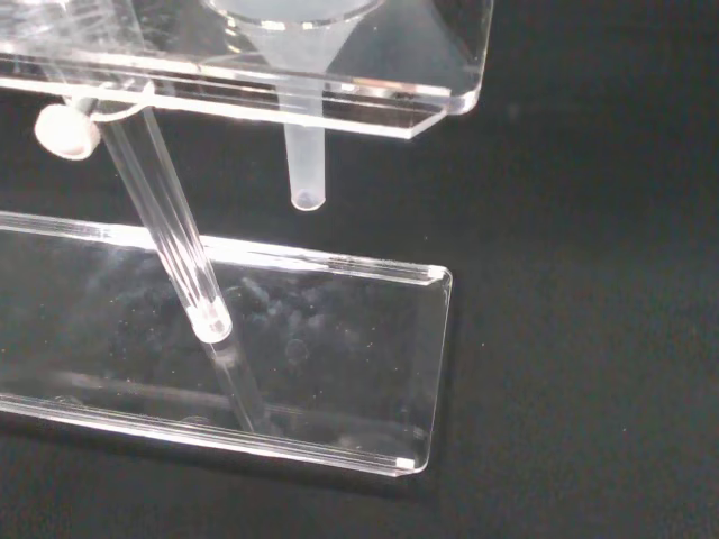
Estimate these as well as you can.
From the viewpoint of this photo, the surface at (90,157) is thirty-seven centimetres away.
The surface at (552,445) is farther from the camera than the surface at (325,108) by fourteen centimetres.
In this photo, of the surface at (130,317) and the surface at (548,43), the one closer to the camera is the surface at (130,317).
